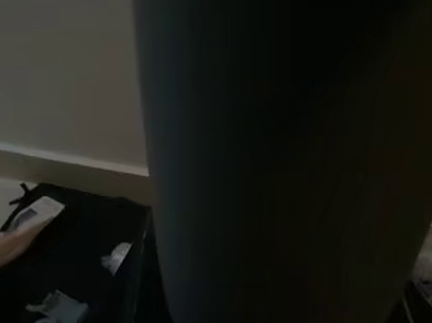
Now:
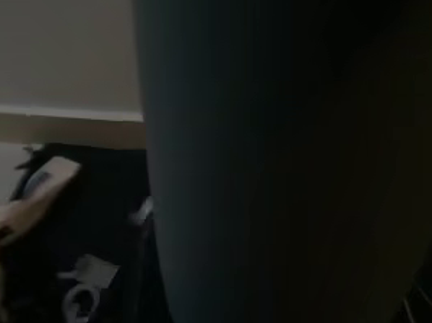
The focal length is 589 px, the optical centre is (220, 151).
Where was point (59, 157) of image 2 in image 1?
[47, 197]
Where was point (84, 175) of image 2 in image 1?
[66, 216]
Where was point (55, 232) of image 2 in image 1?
[32, 267]
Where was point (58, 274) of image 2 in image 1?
[27, 306]
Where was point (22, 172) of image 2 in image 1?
[14, 207]
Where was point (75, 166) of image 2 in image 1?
[60, 207]
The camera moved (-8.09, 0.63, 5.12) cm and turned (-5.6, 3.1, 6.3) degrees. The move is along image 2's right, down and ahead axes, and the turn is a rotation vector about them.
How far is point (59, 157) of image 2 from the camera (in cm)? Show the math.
Match in image 1: (47, 197)
Lens distortion: small
Without the rotation = (47, 197) rotated by (5.6, -3.1, -6.3) degrees = (16, 160)
Shift in x = 16 - 59 = -43 px
Pixels from centre = 16 - 220 = -204 px
Depth = (focal length × move right - pixels from centre × move ahead) / shift = (589 × (-8.09) - (-204) × 5.12) / (-43) = (-4765.01 - (-1044.48)) / (-43) = -3720.53 / (-43) = 86.5 cm
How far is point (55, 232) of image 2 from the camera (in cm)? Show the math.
Match in image 1: (32, 267)
Lens distortion: small
Without the rotation = (32, 267) rotated by (5.6, -3.1, -6.3) degrees = (10, 231)
Shift in x = 10 - 55 = -45 px
Pixels from centre = 10 - 220 = -210 px
Depth = (focal length × move right - pixels from centre × move ahead) / shift = (589 × (-8.09) - (-210) × 5.12) / (-45) = (-4765.01 - (-1075.2)) / (-45) = -3689.81 / (-45) = 82.0 cm
